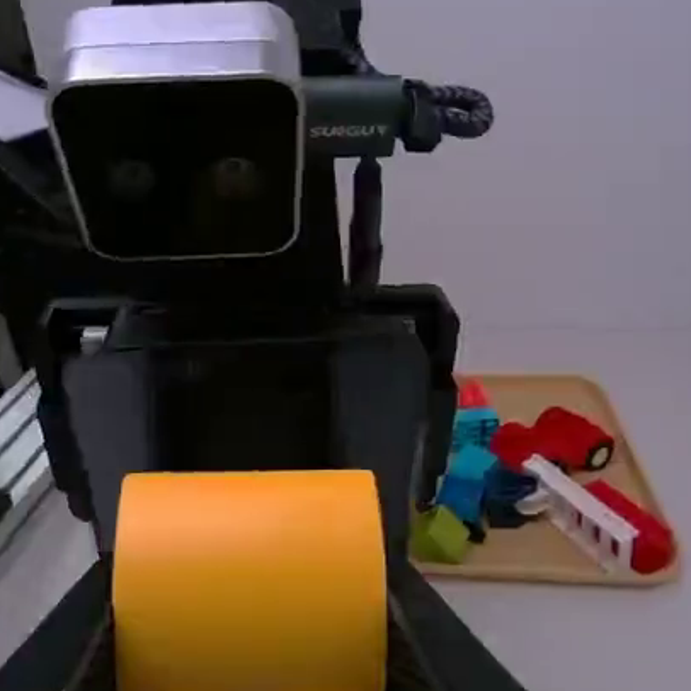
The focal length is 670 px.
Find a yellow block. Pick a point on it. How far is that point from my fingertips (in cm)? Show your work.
Where the fingertips would meet: at (258, 586), depth ~ 9.5 cm
Yellow block: at (249, 588), depth ~ 7.8 cm
Ahead = object depth - fingertip depth = 7.8 - 9.5 = -1.7 cm
Right of the fingertips ~ -0.1 cm
Down from the fingertips ~ -0.6 cm
Distance = sqrt(ahead**2 + right**2 + down**2) = sqrt((-1.7)**2 + (-0.1)**2 + (-0.6)**2) = 1.8 cm
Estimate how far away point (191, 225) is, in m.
0.130
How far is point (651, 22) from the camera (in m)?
0.636
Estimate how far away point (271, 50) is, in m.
0.110
